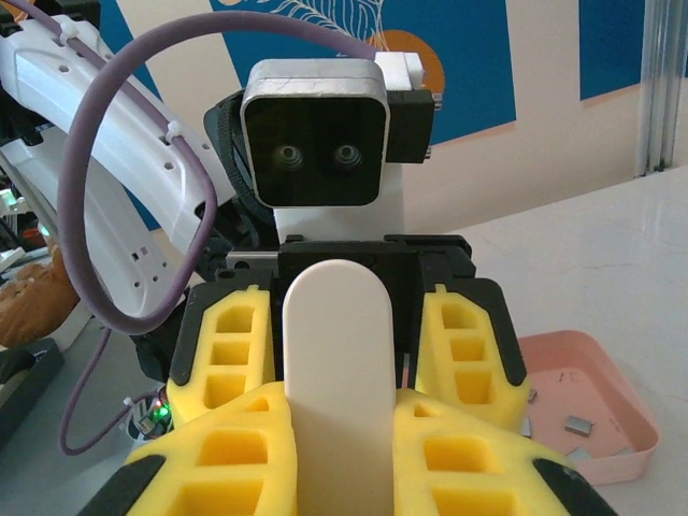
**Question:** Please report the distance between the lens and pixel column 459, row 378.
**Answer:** 11.5 cm

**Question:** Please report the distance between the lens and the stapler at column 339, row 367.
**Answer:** 8.0 cm

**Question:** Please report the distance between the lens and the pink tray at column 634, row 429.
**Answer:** 32.5 cm

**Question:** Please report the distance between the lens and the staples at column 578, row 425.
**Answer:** 35.4 cm

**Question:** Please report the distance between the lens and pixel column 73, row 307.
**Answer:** 74.2 cm

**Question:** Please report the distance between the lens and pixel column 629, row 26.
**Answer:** 65.0 cm

